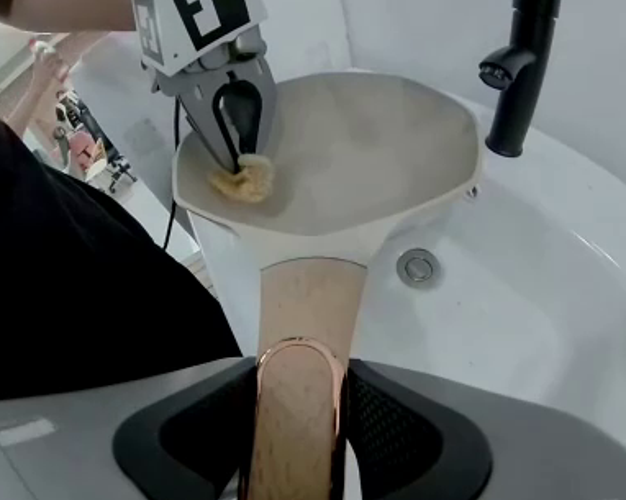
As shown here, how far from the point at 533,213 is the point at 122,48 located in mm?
584

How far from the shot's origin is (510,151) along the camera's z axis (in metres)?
0.23

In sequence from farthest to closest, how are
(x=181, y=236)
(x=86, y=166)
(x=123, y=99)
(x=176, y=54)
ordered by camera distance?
(x=86, y=166), (x=181, y=236), (x=123, y=99), (x=176, y=54)

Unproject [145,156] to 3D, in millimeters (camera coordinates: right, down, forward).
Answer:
(-309, -172, 385)

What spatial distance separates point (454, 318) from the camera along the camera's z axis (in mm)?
178

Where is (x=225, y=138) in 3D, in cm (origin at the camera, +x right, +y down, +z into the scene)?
(-8.7, -11.1, 22.5)

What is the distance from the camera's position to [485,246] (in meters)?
0.20

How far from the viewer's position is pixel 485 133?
26.1 cm

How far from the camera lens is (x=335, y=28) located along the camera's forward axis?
394 mm

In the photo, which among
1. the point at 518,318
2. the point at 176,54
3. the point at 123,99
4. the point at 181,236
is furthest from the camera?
the point at 181,236

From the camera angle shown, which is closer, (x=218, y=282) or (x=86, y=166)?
(x=218, y=282)

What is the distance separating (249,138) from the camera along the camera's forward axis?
0.806 ft

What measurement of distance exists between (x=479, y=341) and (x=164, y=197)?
548 mm

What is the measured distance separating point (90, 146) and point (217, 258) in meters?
3.04

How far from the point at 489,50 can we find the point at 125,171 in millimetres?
3375

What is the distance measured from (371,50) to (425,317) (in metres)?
0.50

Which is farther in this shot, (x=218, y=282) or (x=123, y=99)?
(x=123, y=99)

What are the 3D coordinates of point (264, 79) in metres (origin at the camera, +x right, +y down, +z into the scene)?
(-0.047, -0.170, 0.214)

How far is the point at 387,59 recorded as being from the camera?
1.277 feet

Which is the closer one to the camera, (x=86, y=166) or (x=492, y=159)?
(x=492, y=159)

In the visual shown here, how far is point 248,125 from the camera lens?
0.805 ft

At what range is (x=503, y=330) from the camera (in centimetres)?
16.2

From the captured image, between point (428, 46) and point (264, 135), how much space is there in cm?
31.8
